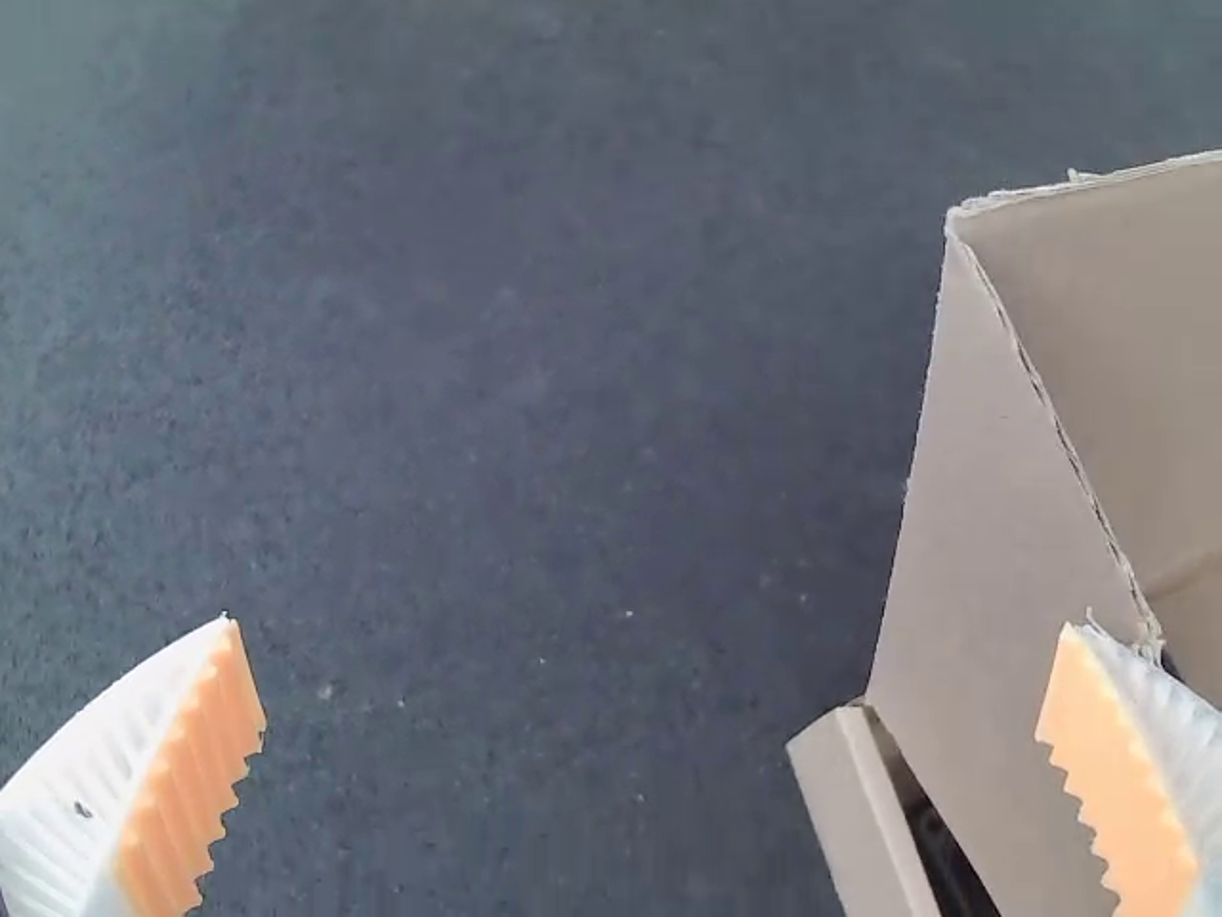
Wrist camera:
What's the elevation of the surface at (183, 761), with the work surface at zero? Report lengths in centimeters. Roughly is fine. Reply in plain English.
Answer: It's 20 cm up.
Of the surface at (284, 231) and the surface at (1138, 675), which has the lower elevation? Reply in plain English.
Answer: It's the surface at (284, 231).
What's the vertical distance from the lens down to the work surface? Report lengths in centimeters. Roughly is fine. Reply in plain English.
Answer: The camera is at 30 cm.
